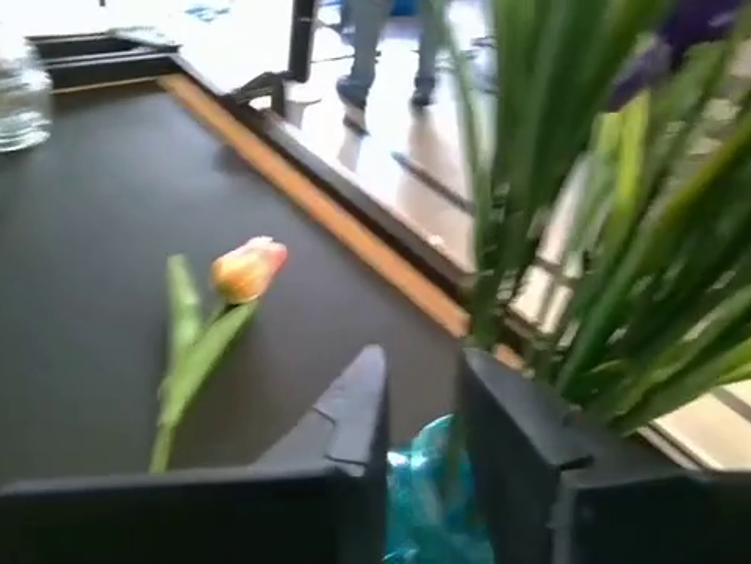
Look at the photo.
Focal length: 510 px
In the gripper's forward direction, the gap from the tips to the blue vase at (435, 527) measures 14 mm.
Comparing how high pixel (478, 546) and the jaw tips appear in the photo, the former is lower.
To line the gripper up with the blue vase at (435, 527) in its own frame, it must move 60 mm down.
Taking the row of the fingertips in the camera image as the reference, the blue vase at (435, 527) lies below it.
